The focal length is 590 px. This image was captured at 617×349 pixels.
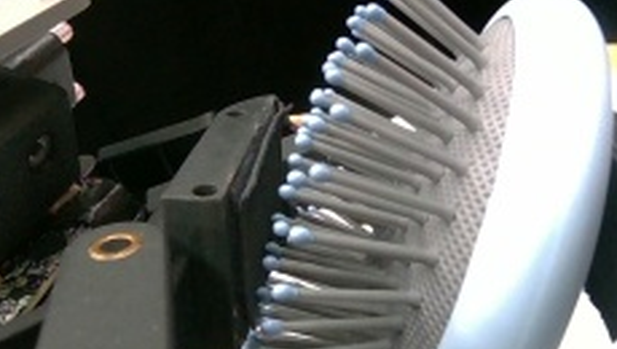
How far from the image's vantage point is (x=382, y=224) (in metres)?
0.09

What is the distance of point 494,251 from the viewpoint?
7.2 centimetres

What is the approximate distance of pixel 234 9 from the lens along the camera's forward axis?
122.2 cm

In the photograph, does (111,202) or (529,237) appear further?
(111,202)

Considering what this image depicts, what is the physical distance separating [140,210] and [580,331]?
217 millimetres

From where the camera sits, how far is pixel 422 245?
0.08 meters

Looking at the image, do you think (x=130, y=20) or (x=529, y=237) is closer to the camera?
(x=529, y=237)

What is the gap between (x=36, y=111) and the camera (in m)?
0.14

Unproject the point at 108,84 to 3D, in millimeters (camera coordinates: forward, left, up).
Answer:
(1154, 380, 175)

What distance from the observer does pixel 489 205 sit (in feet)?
0.24

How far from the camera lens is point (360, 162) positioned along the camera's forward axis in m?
0.09

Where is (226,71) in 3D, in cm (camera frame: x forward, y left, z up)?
(124.5, 17.0, 22.0)

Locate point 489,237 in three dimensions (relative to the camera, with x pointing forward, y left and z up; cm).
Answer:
(7.3, -2.3, -0.8)

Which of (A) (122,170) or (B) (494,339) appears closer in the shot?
(B) (494,339)

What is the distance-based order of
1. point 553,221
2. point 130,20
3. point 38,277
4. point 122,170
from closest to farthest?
1. point 553,221
2. point 38,277
3. point 122,170
4. point 130,20

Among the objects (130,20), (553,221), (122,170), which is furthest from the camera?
(130,20)

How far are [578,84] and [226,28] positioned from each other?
1.20m

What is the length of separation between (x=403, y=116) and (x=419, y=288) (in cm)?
2.6

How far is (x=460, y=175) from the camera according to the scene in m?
0.08

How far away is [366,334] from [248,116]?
41 mm

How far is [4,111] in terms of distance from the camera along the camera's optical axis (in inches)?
5.40

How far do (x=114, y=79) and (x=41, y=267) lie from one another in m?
1.08
